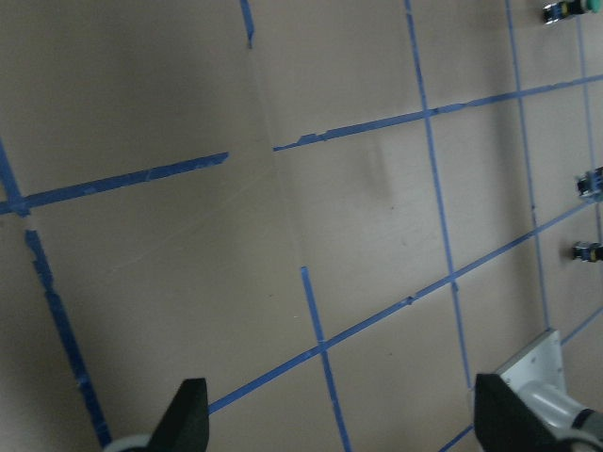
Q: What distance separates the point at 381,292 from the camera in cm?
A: 56.9 cm
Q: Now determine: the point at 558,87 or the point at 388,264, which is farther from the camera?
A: the point at 558,87
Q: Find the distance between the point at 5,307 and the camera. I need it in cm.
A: 34.1 cm
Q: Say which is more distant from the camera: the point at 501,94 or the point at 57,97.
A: the point at 501,94
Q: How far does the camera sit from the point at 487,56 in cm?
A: 66.8 cm
